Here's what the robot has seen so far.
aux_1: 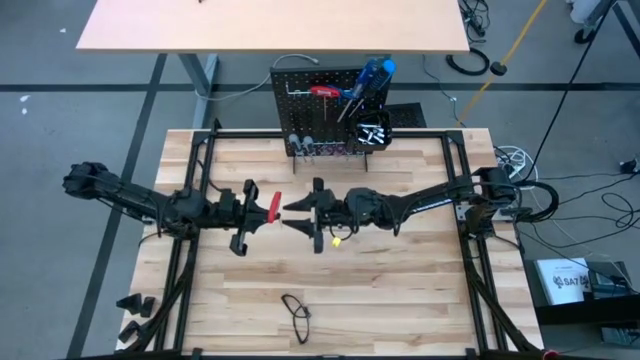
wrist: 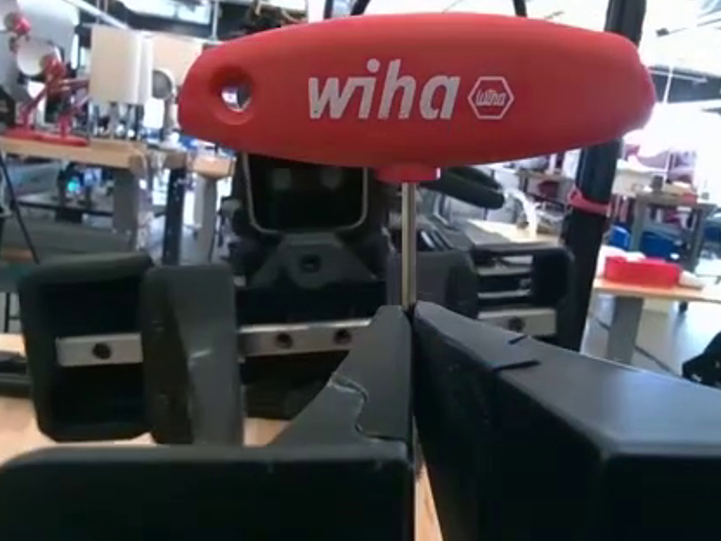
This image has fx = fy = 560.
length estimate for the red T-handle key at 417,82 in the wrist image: 3.2 in
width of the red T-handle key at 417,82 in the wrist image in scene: 1.0 in
